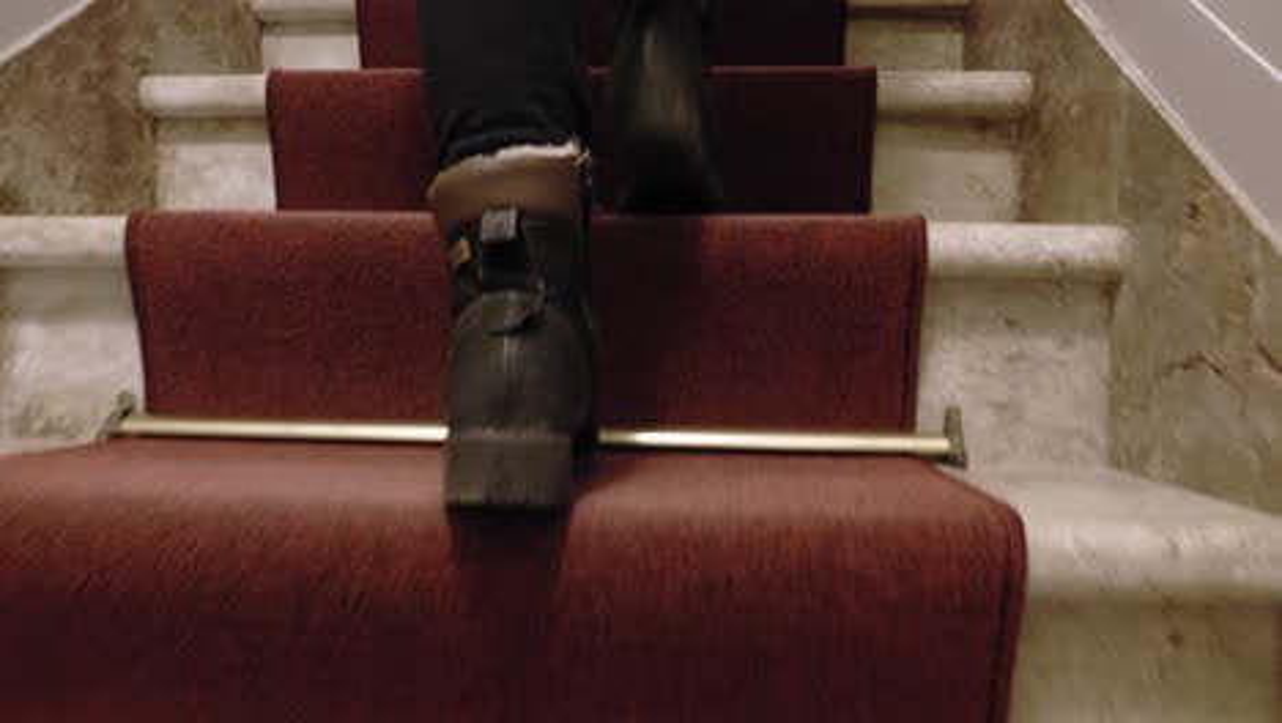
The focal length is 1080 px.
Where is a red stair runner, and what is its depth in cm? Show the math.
Pixel: (650, 313)
Endpoints: (135, 308), (913, 324)
Size in the image = √((913 - 135)² + (324 - 308)²) = 778 px
Real size ≈ 65.6 cm
Distance from the camera = focal length · real size / size in the image = 1080 · 65.6 / 778 = 91.1 cm
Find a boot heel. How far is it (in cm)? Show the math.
Pixel: (508, 469)
Endpoints: (445, 469), (573, 472)
Size in the image = √((573 - 445)² + (472 - 469)²) = 128 px
Real size ≈ 8.1 cm
Distance from the camera = focal length · real size / size in the image = 1080 · 8.1 / 128 = 68.3 cm
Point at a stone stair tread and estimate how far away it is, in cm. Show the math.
Pixel: (888, 105)
Endpoints: (141, 97), (1028, 89)
Size in the image = √((1028 - 141)² + (97 - 89)²) = 887 px
Real size ≈ 93.1 cm
Distance from the camera = focal length · real size / size in the image = 1080 · 93.1 / 887 = 113.4 cm
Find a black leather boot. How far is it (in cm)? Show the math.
Pixel: (516, 330)
Endpoints: (516, 508), (519, 151)
Size in the image = √((519 - 516)² + (508 - 151)²) = 357 px
Real size ≈ 24.3 cm
Distance from the camera = focal length · real size / size in the image = 1080 · 24.3 / 357 = 73.5 cm
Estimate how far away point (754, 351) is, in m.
0.904
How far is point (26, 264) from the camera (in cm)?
97.0
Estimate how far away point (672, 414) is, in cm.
90.4
